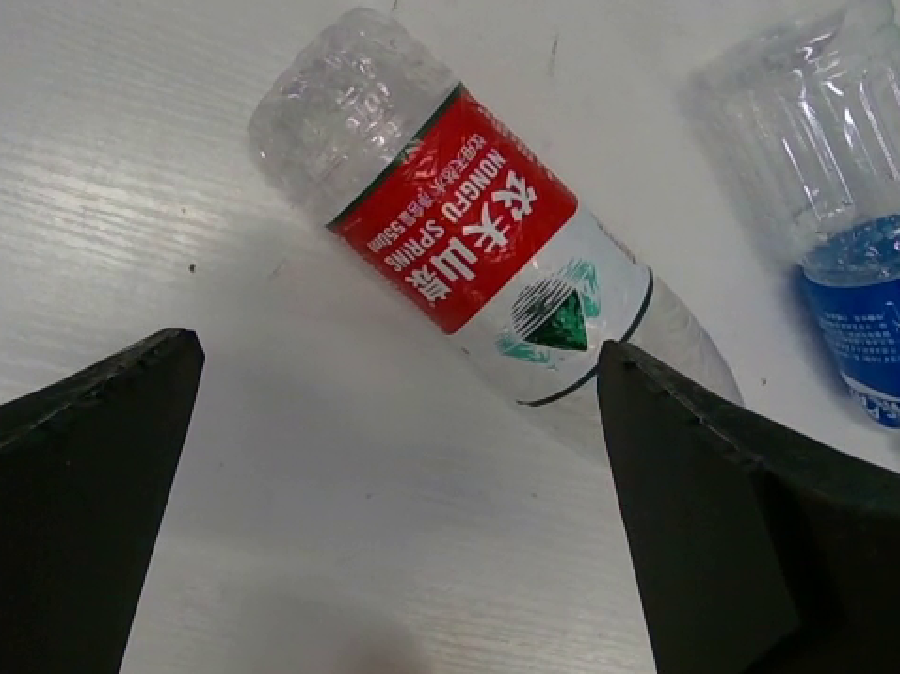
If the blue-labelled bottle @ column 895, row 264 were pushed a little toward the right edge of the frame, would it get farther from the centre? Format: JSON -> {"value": "yes"}
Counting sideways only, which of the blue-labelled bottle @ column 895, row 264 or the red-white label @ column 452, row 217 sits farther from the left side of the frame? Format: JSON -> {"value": "the blue-labelled bottle"}
